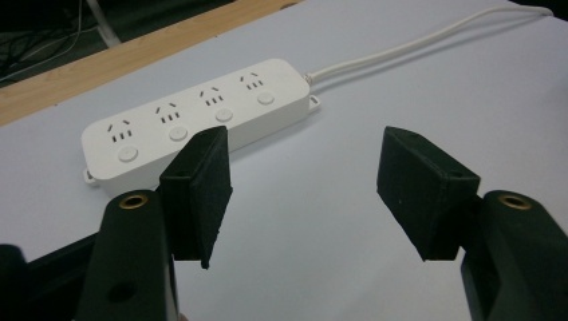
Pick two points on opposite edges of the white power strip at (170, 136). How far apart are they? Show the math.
Actual size ≈ 19.8 cm
Edges: (87, 167), (309, 87)
Size in pixels = √((309 − 87)² + (167 − 87)²) = 236 px
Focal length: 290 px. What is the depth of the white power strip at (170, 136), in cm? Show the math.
Distance = focal length × actual size ÷ size in pixels = 290 × 19.8 ÷ 236 = 24.3 cm
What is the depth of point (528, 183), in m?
0.255
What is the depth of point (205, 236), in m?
0.083
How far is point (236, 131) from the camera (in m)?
0.255
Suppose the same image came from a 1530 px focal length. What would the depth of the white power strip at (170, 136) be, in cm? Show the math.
Distance = focal length × actual size ÷ size in pixels = 1530 × 19.8 ÷ 236 = 128.4 cm
